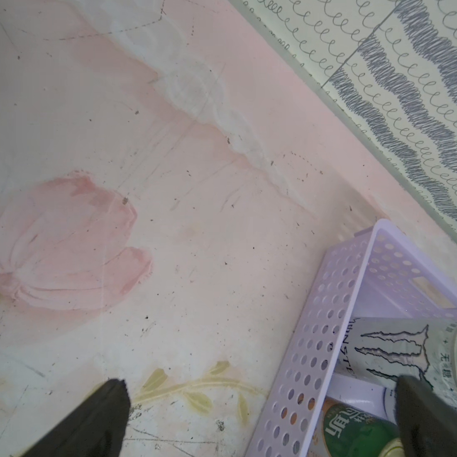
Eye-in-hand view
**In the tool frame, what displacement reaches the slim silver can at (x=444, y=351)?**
right: 12.7 cm, then down: 6.7 cm, then forward: 7.6 cm

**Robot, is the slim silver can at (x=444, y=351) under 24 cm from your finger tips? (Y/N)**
Y

